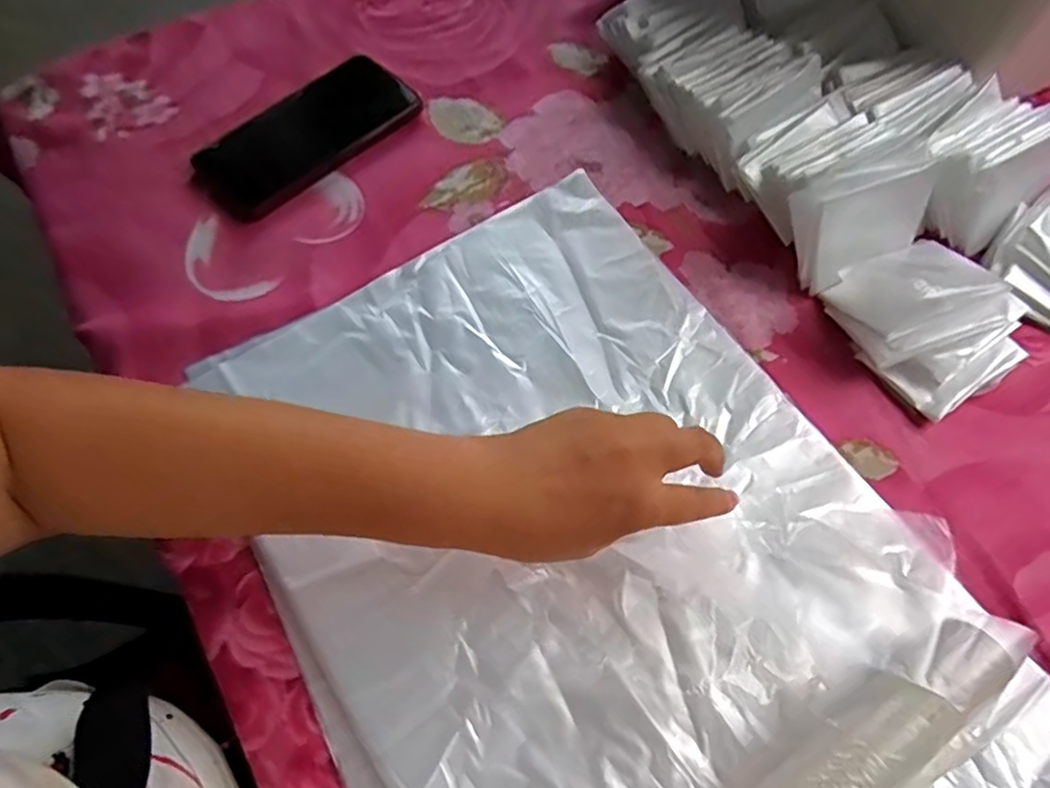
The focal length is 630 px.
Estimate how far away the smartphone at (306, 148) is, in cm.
48.5
